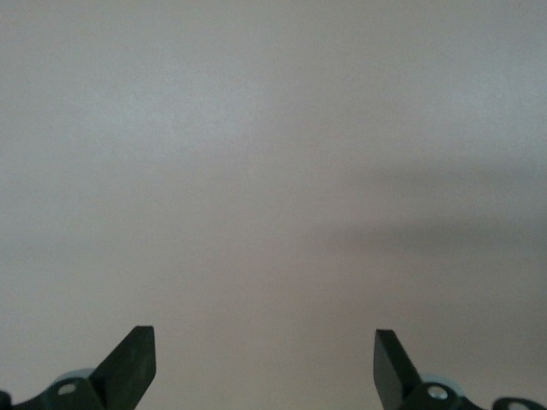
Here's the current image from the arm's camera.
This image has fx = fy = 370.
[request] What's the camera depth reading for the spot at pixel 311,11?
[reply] 530 millimetres
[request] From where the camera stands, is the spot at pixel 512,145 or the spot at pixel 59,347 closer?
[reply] The spot at pixel 512,145
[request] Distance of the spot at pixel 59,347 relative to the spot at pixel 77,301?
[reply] 94 millimetres
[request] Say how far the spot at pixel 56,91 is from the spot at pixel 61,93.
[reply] 8 millimetres
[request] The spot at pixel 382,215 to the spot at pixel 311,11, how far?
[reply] 317 millimetres
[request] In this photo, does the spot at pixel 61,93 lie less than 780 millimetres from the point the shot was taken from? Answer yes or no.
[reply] Yes
